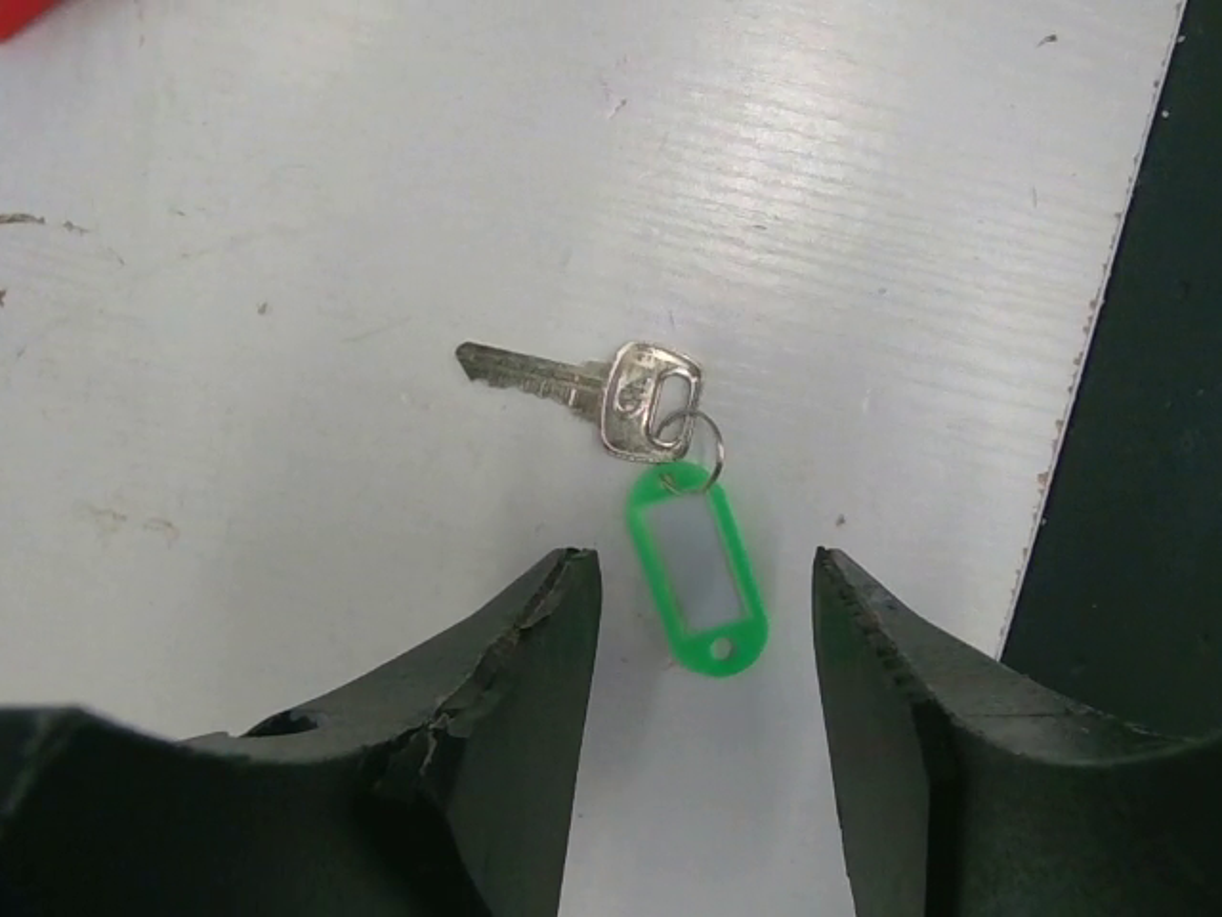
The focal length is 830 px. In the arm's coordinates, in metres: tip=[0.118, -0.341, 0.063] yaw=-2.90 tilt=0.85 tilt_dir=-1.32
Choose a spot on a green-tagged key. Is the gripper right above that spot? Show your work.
Green-tagged key: at (718, 640)
Spot straight below the gripper: (704, 548)
Error right in the picture ≈ 0.003 m
Error up in the picture ≈ -0.020 m
Picture right, in the arm's axes = (cos(yaw), sin(yaw)) = (cos(-2.90), sin(-2.90)) = (-0.971, -0.239)
Picture up, in the arm's axes = (-sin(yaw), cos(yaw)) = (0.239, -0.971)
Move = error right × picture right + error up × picture up = 0.003 × (-0.971, -0.239) + (-0.020) × (0.239, -0.971) = (-0.008, 0.019) m
Goal = tip + move = (0.118, -0.341) + (-0.008, 0.019) = (0.110, -0.322) m
Length of the move = √((-0.008)² + 0.019²) = 0.021 m
Lined up (within 0.02 m)? 0.021 ≥ 0.02, so no
